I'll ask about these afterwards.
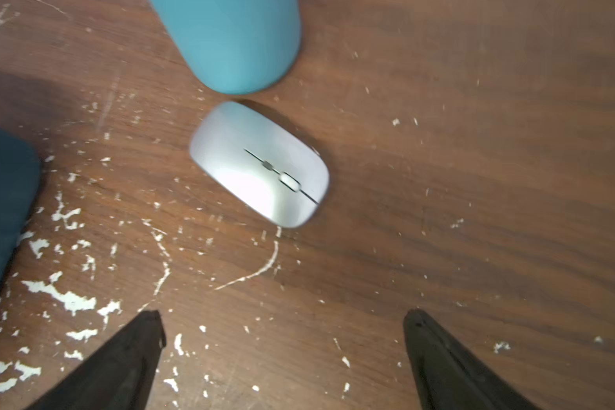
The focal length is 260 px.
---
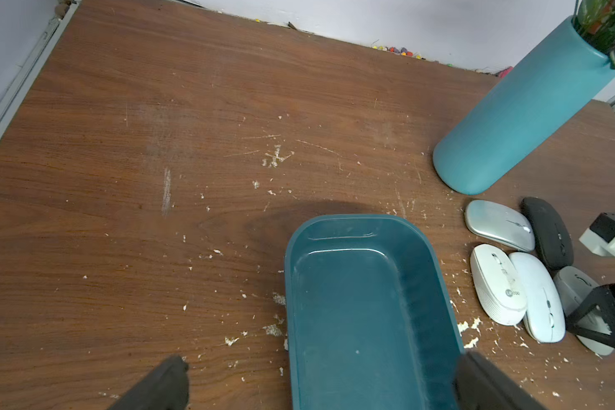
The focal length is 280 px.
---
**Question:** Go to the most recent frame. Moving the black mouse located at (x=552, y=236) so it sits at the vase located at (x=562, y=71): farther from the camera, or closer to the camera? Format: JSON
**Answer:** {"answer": "closer"}

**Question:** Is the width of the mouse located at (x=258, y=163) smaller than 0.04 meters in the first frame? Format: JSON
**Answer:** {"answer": false}

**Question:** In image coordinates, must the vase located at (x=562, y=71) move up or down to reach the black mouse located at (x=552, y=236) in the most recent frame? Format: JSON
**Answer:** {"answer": "down"}

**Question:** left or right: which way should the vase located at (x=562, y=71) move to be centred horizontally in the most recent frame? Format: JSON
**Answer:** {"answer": "left"}

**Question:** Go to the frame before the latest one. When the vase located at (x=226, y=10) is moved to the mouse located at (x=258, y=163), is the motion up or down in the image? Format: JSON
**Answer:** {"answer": "down"}

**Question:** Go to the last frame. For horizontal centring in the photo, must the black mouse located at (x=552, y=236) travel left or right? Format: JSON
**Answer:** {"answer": "left"}

